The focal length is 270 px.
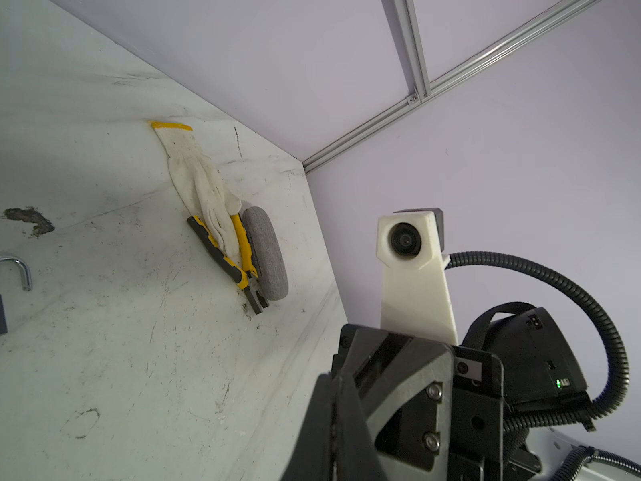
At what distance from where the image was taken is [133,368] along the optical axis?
280 millimetres

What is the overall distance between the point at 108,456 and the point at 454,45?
32.81 inches

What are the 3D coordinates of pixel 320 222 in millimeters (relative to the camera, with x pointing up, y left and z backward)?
(54, -3, -852)

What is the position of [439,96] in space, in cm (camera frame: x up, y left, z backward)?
(36.0, -32.0, -69.9)

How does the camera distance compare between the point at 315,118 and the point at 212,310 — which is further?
the point at 315,118

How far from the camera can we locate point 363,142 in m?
0.80

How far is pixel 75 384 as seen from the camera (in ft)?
0.79

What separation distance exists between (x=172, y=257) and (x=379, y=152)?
61.0cm

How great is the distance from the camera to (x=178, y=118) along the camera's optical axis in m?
0.45

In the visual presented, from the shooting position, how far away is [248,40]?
1.531 ft

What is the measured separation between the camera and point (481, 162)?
0.65 metres

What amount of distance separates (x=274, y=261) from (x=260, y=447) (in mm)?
246

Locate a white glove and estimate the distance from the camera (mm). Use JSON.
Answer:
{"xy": [196, 174], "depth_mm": 418}

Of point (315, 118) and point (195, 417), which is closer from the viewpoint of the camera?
point (195, 417)

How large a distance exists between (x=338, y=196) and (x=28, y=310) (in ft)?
2.25

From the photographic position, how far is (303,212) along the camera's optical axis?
2.354 ft

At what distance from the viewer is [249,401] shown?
1.237 feet

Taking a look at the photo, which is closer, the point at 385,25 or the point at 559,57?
the point at 385,25
